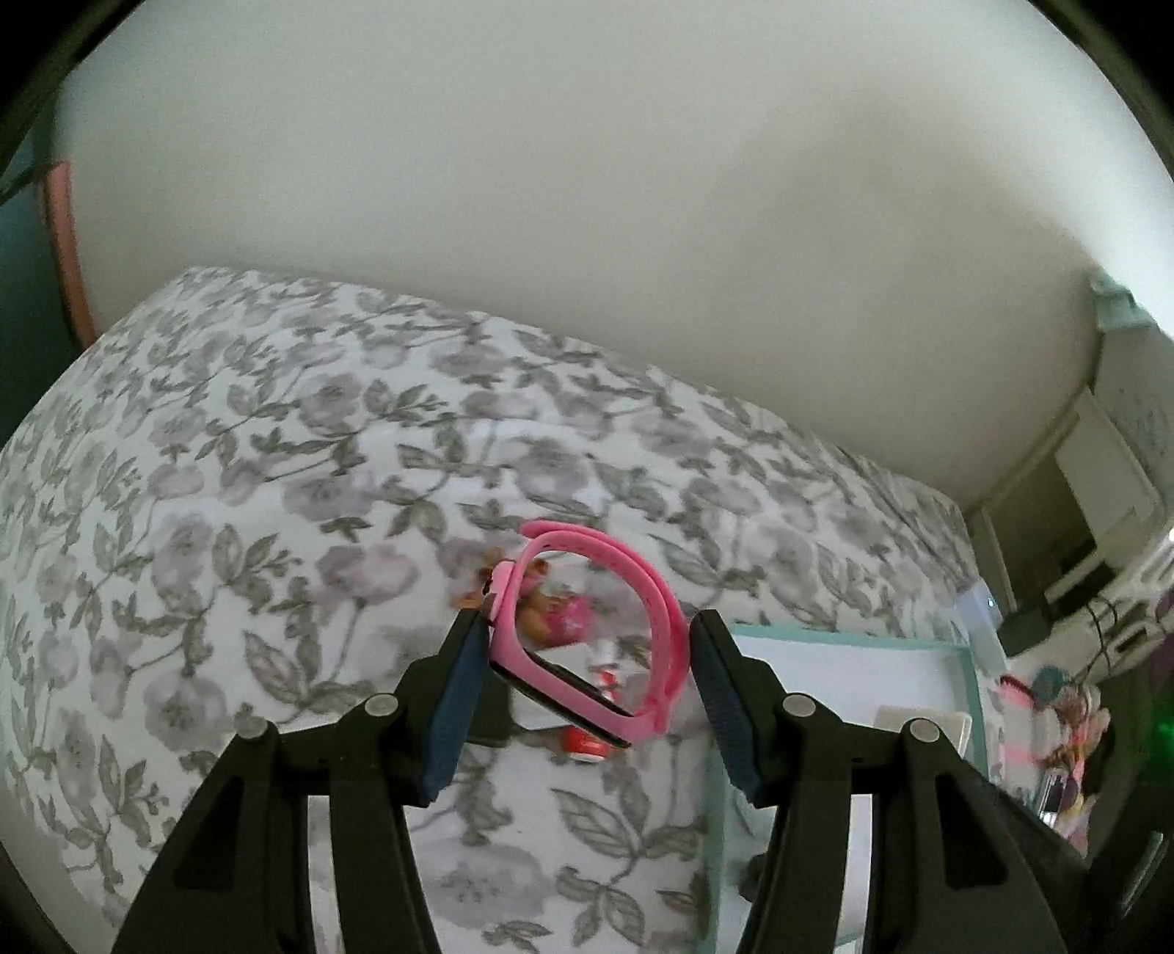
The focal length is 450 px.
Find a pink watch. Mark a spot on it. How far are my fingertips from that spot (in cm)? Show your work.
Where the fingertips would meet: at (584, 622), depth: about 13.1 cm
Pink watch: at (556, 687), depth: about 10.4 cm
Ahead = object depth - fingertip depth = 10.4 - 13.1 = -2.7 cm
Right of the fingertips: about -0.7 cm
Down from the fingertips: about 1.0 cm
Total distance = sqrt(ahead^2 + right^2 + down^2) = sqrt((-2.7)^2 + (-0.7)^2 + 1.0^2) = 3.0 cm
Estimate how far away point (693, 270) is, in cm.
41.5
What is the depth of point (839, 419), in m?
0.490
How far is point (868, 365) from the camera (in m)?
0.432
